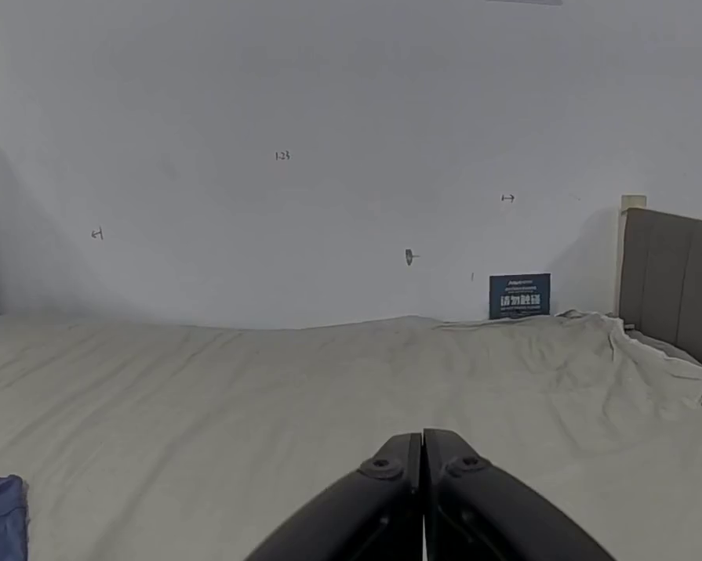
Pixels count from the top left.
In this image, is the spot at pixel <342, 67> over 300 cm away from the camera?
No
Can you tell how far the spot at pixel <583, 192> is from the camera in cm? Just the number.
109.1
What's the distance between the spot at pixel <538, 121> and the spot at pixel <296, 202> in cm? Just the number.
69.3
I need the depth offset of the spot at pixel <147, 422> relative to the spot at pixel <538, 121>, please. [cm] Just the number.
-34.6
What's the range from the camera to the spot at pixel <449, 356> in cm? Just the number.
93.5
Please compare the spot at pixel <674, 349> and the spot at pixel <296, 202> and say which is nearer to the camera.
spot at pixel <674, 349>
